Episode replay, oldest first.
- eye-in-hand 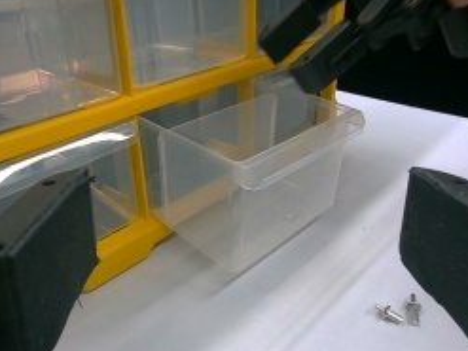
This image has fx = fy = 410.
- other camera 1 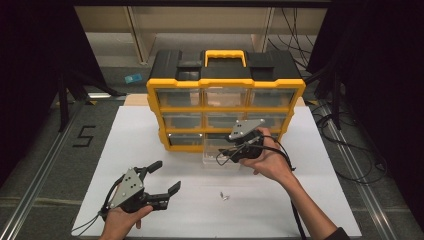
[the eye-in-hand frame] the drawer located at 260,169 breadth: 136 mm
